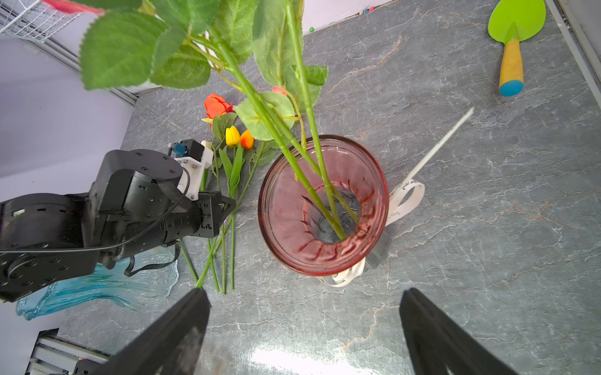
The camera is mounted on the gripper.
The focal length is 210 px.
From the wrist camera view, how far is the yellow tulip at (232, 134) from the fingertips? Approximately 17.4 inches.
